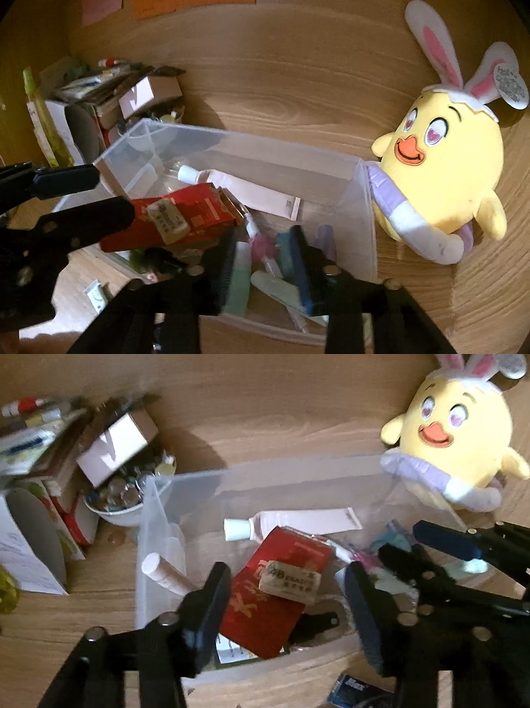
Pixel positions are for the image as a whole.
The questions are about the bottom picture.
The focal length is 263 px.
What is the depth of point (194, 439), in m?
0.296
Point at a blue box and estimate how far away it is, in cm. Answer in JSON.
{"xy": [357, 696], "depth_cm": 15.4}
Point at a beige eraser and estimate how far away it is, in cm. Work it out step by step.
Pixel: (289, 581)
Opposite edges: (258, 575), (318, 589)
Size in pixels = √((318 − 258)² + (589 − 575)²) = 62 px
True size ≈ 4.3 cm
Depth = focal length × true size / size in pixels = 263 × 4.3 / 62 = 18.2 cm
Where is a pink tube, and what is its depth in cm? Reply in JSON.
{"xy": [302, 522], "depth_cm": 26.6}
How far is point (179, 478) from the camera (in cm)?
20.7
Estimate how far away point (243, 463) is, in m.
0.341
